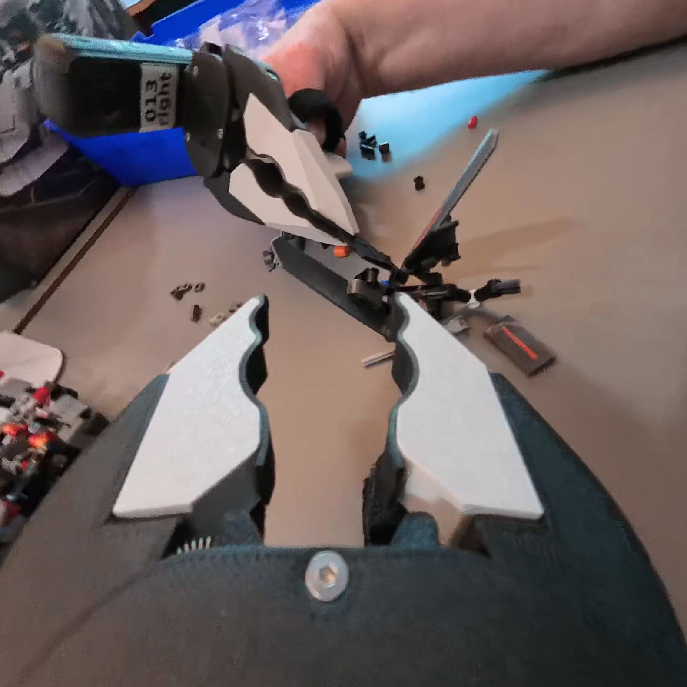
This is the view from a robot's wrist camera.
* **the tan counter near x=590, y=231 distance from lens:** 20.4 centimetres
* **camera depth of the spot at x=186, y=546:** 6.3 centimetres
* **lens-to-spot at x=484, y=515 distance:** 6.3 centimetres
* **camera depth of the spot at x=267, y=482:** 7.8 centimetres
